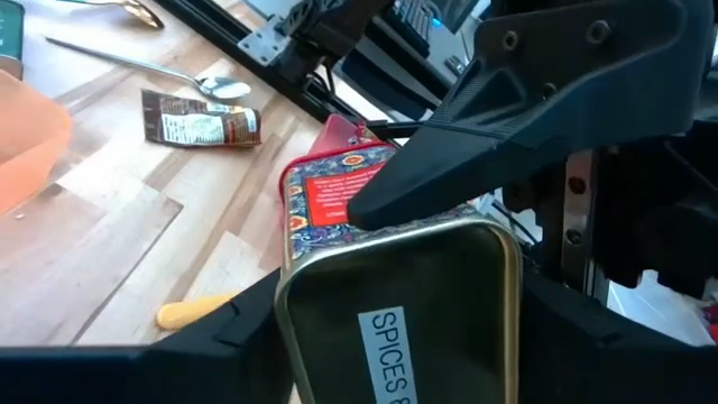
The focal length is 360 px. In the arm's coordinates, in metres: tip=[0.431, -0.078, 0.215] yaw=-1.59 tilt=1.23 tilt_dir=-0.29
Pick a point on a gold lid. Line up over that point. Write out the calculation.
Gold lid: at (392, 303)
Spot straight below the gripper: (395, 268)
Gap right in the image ~ -0.017 m
Gap up in the image ~ -0.026 m
Image right, in the arm's axes = (cos(yaw), sin(yaw)) = (cos(-1.59), sin(-1.59)) = (-0.019, -1.000)
Image up, in the arm's axes = (-sin(yaw), cos(yaw)) = (1.000, -0.019)
Move = gap right * image right + gap up * image up = -0.017 * (-0.019, -1.000) + (-0.026) * (1.000, -0.019) = (-0.026, 0.017) m
New position = tip + move = (0.431, -0.078) + (-0.026, 0.017) = (0.405, -0.061) m
Distance to move = sqrt((-0.026)**2 + 0.017**2) = 0.031 m
Already lined up (within 0.02 m)? 0.031 >= 0.02, so no
